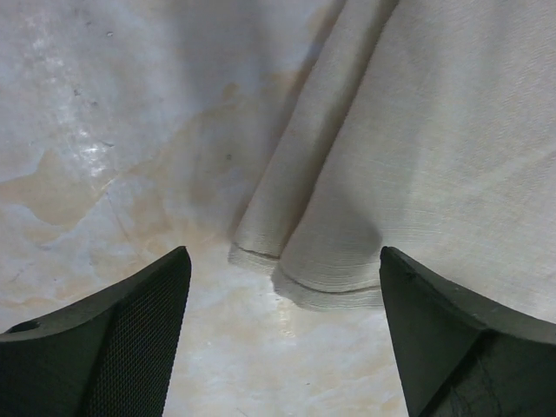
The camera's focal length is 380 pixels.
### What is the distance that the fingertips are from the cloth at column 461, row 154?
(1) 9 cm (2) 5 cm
1

